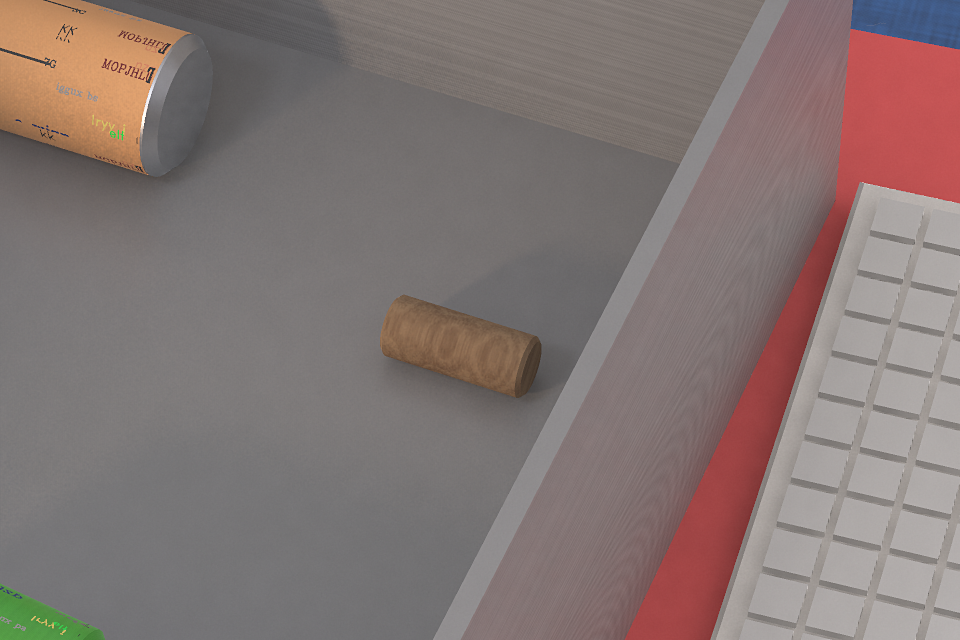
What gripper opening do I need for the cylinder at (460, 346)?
2 cm.

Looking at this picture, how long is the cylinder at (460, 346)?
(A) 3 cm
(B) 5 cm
(B)

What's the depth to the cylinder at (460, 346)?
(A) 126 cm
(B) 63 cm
(A)

